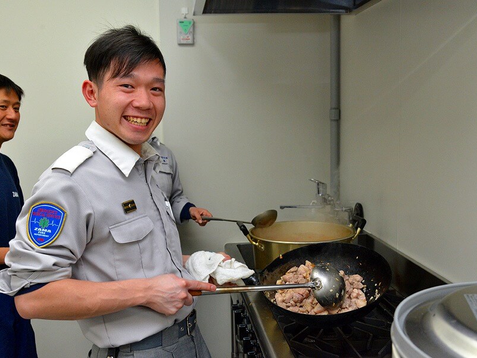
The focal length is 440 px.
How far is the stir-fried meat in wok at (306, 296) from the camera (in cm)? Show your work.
Endpoints: (276, 282), (367, 301)
Physical size ≈ 25.3 cm
Size in the image = √((367 − 276)² + (301 − 282)²) = 93 px
Distance from the camera = focal length × physical size / size in the image = 440 × 25.3 / 93 = 119.7 cm
